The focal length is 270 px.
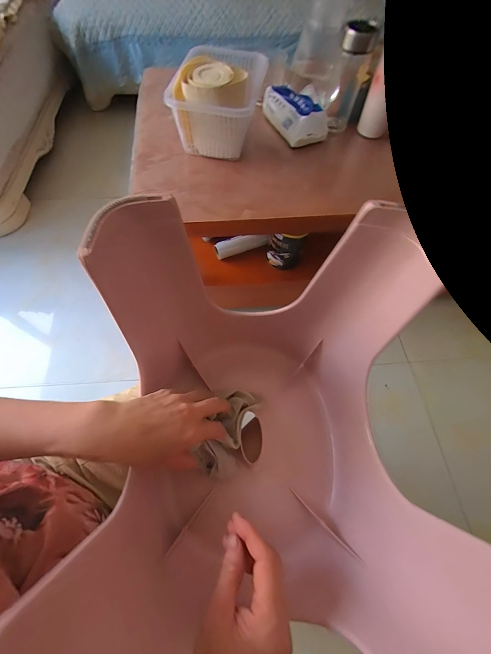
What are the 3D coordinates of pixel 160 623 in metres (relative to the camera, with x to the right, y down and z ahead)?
(-0.066, 0.228, 0.213)

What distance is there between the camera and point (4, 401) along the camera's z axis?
24.7 centimetres

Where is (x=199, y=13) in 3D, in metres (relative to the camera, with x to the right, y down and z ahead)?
(-0.196, -1.308, 1.097)

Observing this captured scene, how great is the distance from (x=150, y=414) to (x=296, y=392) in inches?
9.40

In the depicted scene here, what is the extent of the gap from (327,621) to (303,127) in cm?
77.5

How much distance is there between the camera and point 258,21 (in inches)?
44.88

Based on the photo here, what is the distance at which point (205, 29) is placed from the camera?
3.620 ft

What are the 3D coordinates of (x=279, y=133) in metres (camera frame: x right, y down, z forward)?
(0.080, -0.460, 0.638)

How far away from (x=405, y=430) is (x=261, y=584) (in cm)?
87.6

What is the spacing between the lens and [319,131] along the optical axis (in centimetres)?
61.2

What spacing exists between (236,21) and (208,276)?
1199 millimetres

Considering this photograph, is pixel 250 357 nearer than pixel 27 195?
Yes

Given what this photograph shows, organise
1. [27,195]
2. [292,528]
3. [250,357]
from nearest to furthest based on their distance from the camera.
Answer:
[292,528] → [250,357] → [27,195]

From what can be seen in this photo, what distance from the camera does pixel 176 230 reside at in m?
0.252

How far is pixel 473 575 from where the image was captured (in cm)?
19.5

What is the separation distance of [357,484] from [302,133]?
2.203 feet

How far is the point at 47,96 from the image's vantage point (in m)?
1.161

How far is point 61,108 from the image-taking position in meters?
1.257

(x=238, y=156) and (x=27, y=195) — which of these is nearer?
(x=238, y=156)

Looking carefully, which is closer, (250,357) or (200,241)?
(250,357)

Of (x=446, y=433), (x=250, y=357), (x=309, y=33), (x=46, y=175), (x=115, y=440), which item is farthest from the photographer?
(x=46, y=175)

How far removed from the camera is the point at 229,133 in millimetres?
529

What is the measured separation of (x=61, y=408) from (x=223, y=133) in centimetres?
55.5
